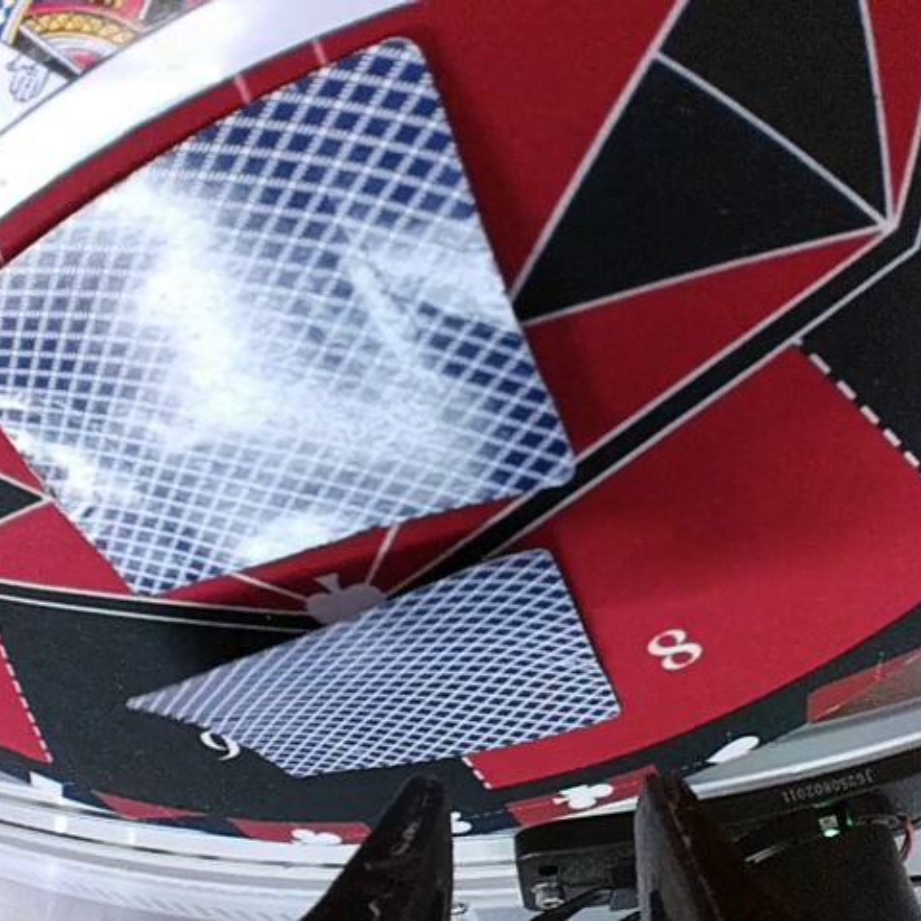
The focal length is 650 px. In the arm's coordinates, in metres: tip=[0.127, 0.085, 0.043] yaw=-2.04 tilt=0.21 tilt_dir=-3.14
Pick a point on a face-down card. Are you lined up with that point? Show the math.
Face-down card: at (401, 662)
Where the gripper would land: (525, 653)
Error right in the image ≈ -0.024 m
Error up in the image ≈ 0.000 m
Image right, in the arm's axes = (cos(yaw), sin(yaw)) = (cos(-2.04), sin(-2.04)) = (-0.452, -0.892)
Image up, in the arm's axes = (-sin(yaw), cos(yaw)) = (0.892, -0.452)
Move = error right · image right + error up · image up = -0.024 · (-0.452, -0.892) + 0.000 · (0.892, -0.452) = (0.011, 0.021) m
Goal = tip + move = (0.127, 0.085) + (0.011, 0.021) = (0.138, 0.106) m
Distance to move = √(0.011² + 0.021²) = 0.024 m
Lined up (within 0.02 m)? 0.024 ≥ 0.02, so no
